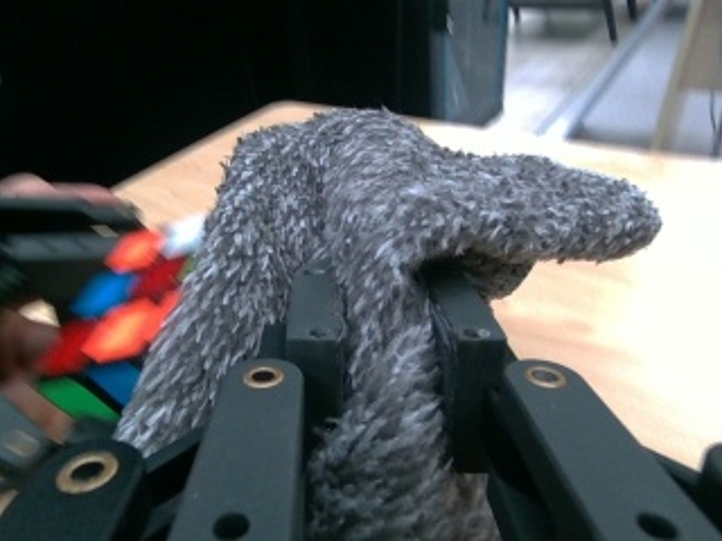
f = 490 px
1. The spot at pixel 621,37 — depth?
285.6 centimeters.
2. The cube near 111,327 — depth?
11.6 centimeters.
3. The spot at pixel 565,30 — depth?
311.3 centimeters.
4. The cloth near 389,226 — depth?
9.3 centimeters.
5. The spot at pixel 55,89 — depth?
94.8 centimeters.
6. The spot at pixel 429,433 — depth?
8.0 centimeters.
